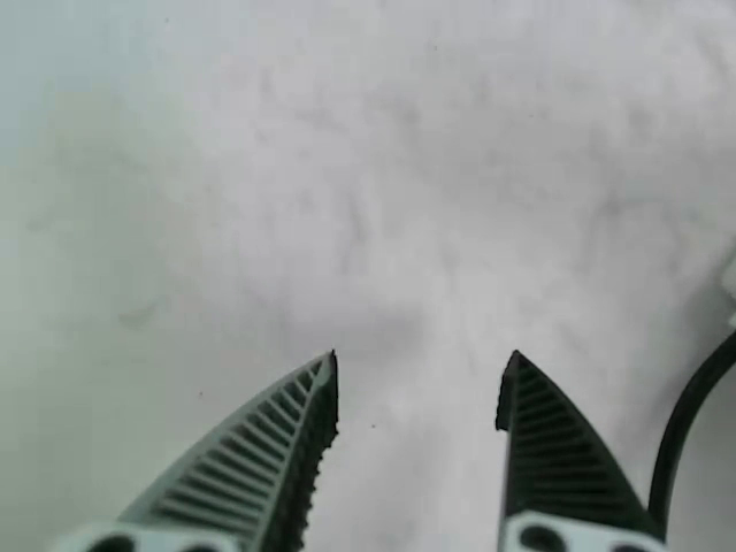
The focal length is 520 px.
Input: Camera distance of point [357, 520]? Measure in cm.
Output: about 15.6cm
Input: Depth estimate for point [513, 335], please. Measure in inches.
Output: about 5.9in
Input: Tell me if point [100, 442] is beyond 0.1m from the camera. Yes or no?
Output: yes
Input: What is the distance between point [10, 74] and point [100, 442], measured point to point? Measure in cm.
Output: about 13.1cm
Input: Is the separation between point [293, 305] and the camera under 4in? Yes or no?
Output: no
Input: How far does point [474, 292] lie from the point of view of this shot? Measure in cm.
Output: about 15.3cm
